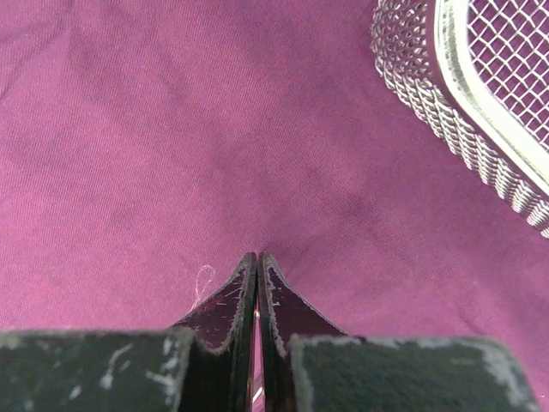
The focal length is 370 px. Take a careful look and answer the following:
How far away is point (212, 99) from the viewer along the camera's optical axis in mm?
136

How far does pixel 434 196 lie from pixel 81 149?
0.14 meters

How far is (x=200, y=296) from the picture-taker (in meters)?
0.16

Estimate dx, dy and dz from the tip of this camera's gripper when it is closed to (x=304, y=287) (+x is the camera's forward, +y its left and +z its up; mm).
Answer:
(15, -20, -14)

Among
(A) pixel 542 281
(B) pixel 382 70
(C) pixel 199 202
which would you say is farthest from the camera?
(A) pixel 542 281

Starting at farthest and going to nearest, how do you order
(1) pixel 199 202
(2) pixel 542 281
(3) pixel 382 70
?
(2) pixel 542 281, (1) pixel 199 202, (3) pixel 382 70

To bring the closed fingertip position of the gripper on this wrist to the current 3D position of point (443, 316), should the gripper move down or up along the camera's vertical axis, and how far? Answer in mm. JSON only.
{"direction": "down", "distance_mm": 31}

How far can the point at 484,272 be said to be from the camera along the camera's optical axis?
0.553 feet

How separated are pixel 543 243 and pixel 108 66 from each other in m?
0.19

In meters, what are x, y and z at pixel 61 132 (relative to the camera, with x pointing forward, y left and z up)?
(0.135, 0.079, 0.027)

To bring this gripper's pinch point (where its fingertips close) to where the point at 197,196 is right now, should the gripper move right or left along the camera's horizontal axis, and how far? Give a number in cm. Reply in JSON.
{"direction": "left", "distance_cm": 2.4}

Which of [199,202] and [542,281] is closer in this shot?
[199,202]

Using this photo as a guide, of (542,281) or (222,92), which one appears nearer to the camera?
(222,92)

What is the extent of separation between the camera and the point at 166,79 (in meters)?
0.13

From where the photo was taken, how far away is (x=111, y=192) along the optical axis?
0.14 meters

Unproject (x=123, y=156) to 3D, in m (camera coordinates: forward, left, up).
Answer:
(0.139, 0.057, 0.019)

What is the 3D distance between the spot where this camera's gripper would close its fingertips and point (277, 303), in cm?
5.8

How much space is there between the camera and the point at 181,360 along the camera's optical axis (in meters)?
0.03

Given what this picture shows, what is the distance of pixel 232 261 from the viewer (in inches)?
6.18

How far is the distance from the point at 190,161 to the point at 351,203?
66 mm

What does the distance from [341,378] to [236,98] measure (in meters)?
0.12

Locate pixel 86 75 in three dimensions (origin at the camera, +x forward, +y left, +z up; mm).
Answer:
(129, 66, 46)

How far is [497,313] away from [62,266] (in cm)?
19.8

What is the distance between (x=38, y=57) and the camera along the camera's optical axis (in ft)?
0.41

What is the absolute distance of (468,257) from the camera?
0.543ft

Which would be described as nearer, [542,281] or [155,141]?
[155,141]

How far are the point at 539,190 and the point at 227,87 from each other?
0.10 meters
